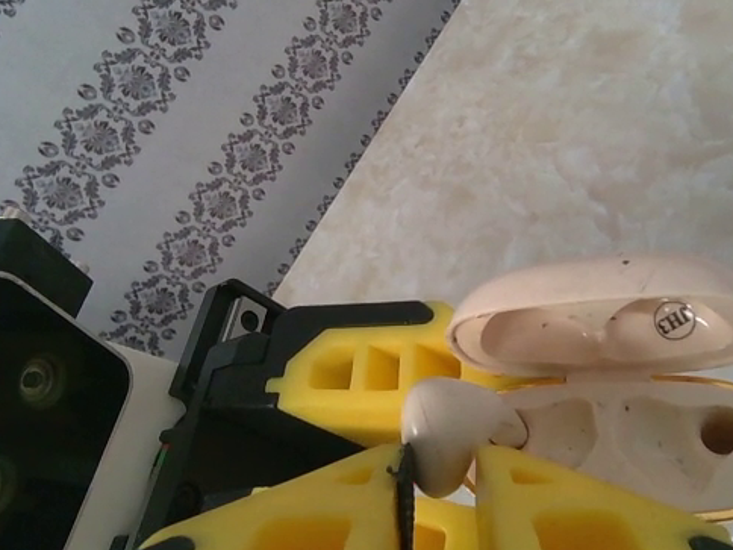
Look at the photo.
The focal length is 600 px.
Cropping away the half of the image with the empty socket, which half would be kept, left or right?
Left
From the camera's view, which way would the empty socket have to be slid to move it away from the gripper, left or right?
Right
